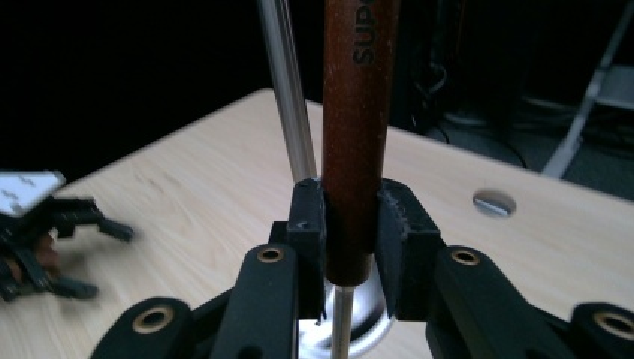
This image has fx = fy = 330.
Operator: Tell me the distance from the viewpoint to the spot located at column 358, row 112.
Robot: 82mm.
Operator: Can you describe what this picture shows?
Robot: A black gripper holds a brown handle with a thin metal shaft above a light wooden table, with a shiny metal object below it and another dark gripper at the left.
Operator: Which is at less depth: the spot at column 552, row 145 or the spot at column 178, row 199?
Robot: The spot at column 178, row 199.
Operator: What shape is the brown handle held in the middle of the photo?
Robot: It is a long, rounded cylinder.
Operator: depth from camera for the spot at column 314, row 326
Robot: 305mm.
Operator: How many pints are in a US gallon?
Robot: There are eight pints in a US gallon.
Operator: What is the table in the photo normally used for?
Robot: Holding things at working height
